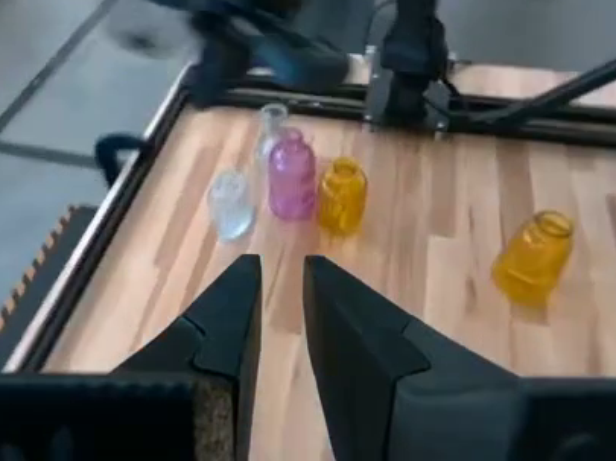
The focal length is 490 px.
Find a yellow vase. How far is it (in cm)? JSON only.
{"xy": [342, 184], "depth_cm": 60.2}
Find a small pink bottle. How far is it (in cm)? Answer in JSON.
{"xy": [292, 155], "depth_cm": 61.4}
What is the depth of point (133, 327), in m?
0.58
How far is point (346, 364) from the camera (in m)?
0.08
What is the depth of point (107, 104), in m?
2.38
